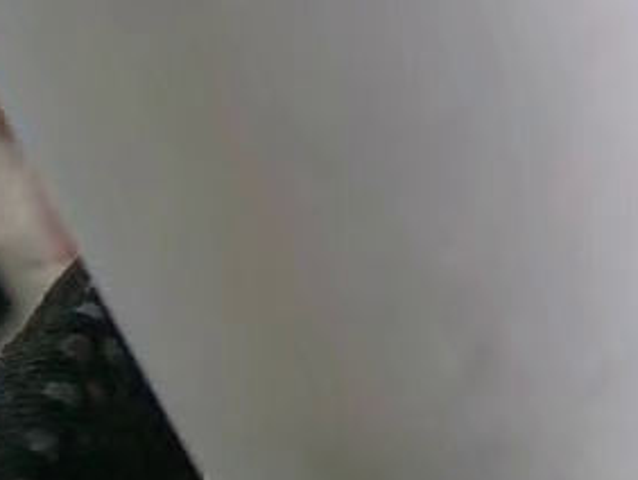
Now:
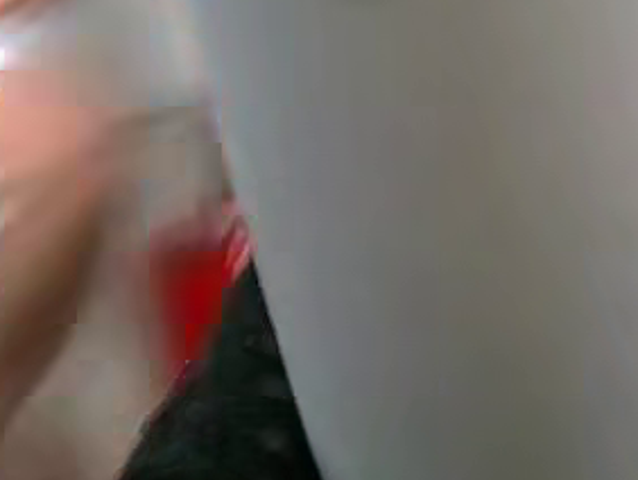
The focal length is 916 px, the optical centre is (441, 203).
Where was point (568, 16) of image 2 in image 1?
out of view
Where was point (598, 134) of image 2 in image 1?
out of view
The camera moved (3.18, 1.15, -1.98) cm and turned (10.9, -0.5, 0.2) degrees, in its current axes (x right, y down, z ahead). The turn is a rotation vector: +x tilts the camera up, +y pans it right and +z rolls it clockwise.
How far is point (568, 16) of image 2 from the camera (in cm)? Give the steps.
Match in image 1: out of view, so can't triangulate
Depth by eye ≈ 6.1 cm
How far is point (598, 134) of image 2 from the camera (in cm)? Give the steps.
Match in image 1: out of view, so can't triangulate
Depth by eye ≈ 6.0 cm
